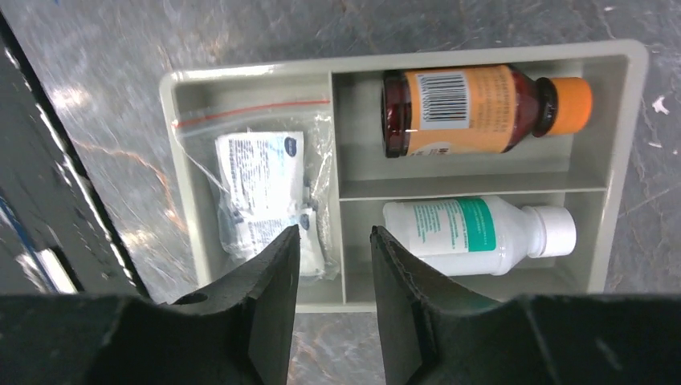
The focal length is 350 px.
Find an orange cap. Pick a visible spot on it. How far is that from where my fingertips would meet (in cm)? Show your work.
Where the fingertips would meet: at (335, 232), depth ≈ 15.0 cm
Orange cap: at (573, 90), depth ≈ 16.4 cm
Forward = object depth - fingertip depth = 16.4 - 15.0 = 1.4 cm
Right of the fingertips ≈ 11.4 cm
Down from the fingertips ≈ -6.6 cm
Straight-line distance = √(forward² + right² + down²) = √(1.4² + 11.4² + (-6.6)²) = 13.2 cm
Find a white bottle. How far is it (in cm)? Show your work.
Position in the image: (471, 236)
Opposite edges: (478, 197), (482, 272)
Size in the image = √((482 - 478)² + (272 - 197)²) = 75 px
Actual size ≈ 4.1 cm
Distance from the camera = focal length × actual size / size in the image = 350 × 4.1 / 75 = 19.1 cm
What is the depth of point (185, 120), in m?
0.190
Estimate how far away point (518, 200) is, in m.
0.216
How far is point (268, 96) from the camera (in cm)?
20.7
